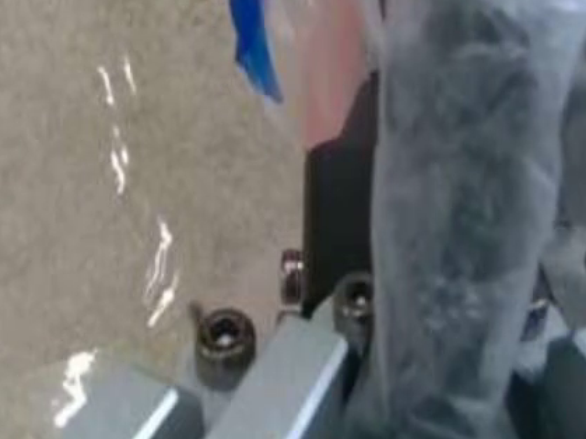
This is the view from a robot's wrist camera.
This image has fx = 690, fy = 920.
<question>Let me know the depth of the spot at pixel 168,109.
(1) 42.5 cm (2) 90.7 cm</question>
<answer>(1) 42.5 cm</answer>
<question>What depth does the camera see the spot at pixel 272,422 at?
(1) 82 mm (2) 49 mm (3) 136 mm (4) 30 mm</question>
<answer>(1) 82 mm</answer>
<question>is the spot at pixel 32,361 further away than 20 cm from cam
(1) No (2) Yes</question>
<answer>(2) Yes</answer>
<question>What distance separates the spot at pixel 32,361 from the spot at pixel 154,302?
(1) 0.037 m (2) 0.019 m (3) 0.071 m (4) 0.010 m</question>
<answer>(3) 0.071 m</answer>
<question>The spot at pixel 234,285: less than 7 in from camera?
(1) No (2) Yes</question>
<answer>(1) No</answer>
